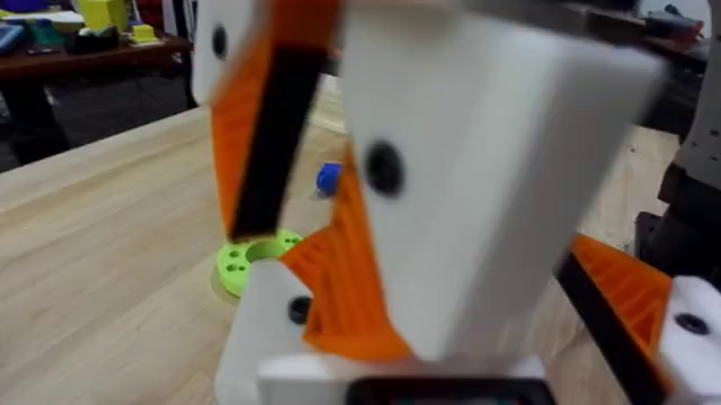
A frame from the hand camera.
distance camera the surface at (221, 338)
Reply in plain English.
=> From the lens, the surface at (221, 338) is about 0.331 meters away.
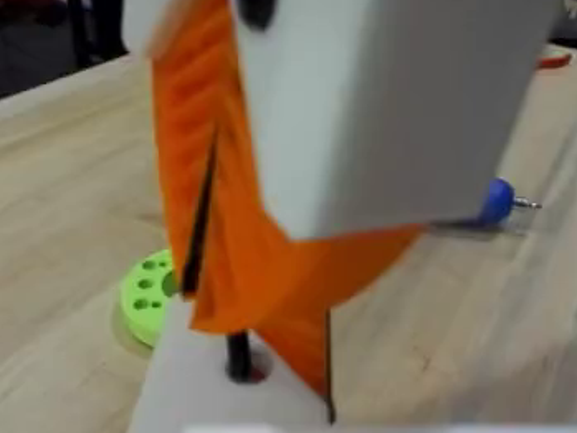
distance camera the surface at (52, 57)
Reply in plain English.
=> From the lens, the surface at (52, 57) is about 2.925 meters away.
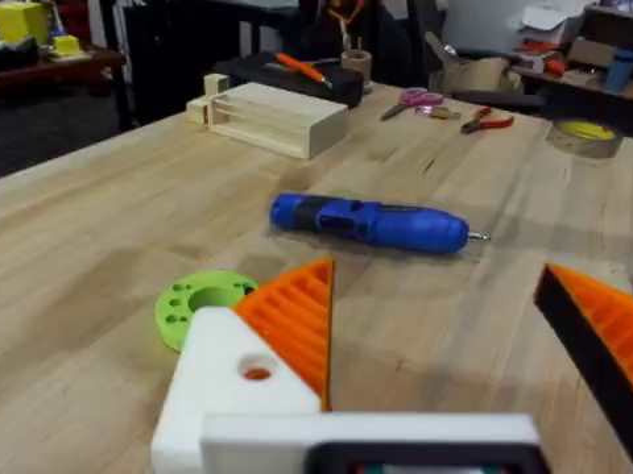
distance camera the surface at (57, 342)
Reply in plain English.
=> From the lens, the surface at (57, 342) is about 0.370 meters away.
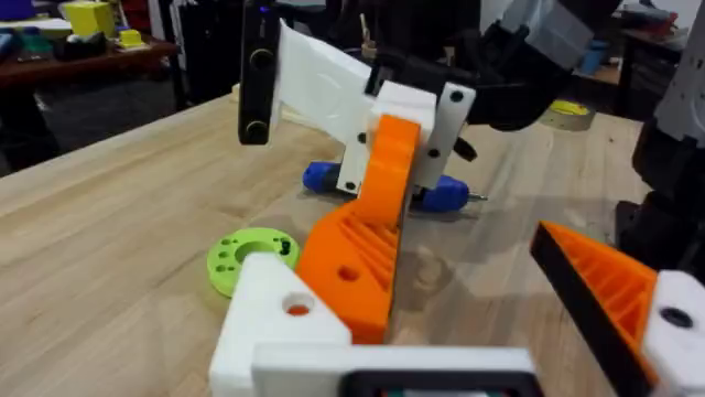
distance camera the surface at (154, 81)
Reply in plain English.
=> From the lens, the surface at (154, 81) is about 3.204 meters away.
